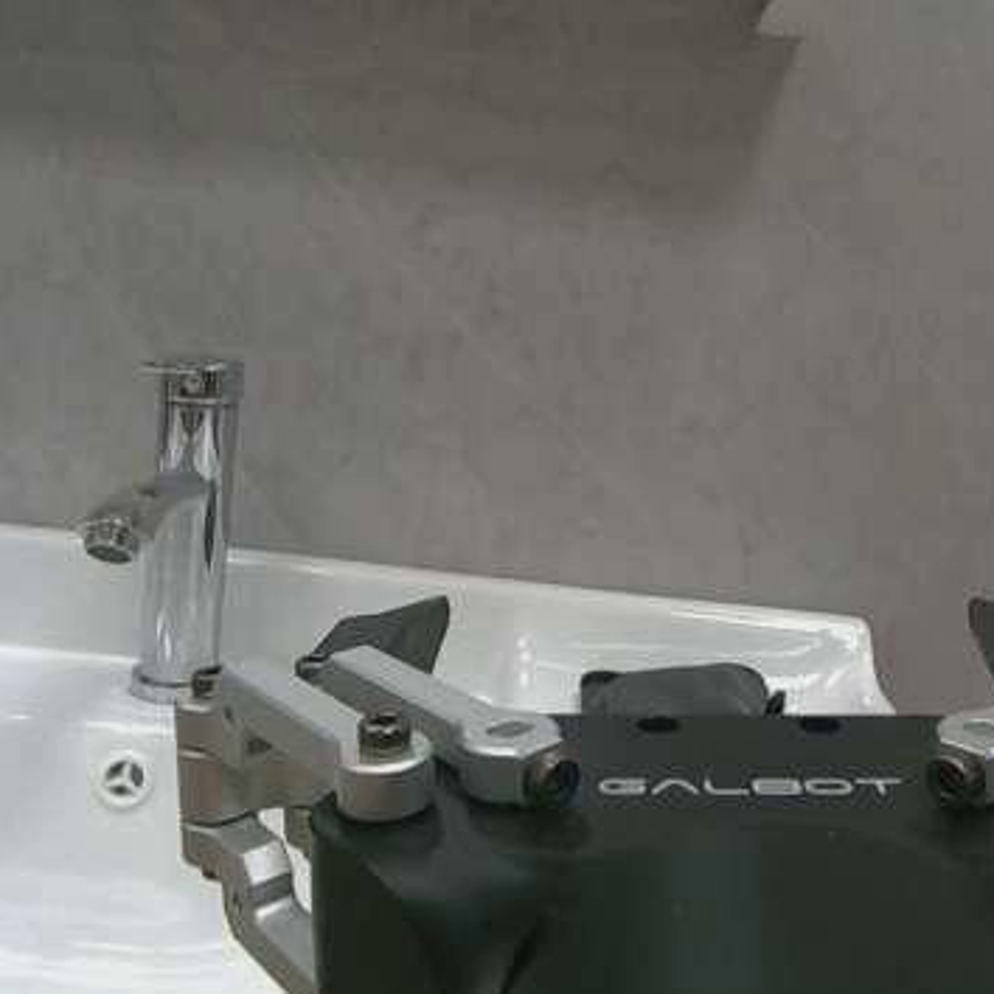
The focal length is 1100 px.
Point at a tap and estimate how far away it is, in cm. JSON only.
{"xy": [161, 520], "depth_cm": 52.9}
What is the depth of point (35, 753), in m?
0.545
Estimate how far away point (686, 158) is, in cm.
67.3
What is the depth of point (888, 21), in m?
0.676
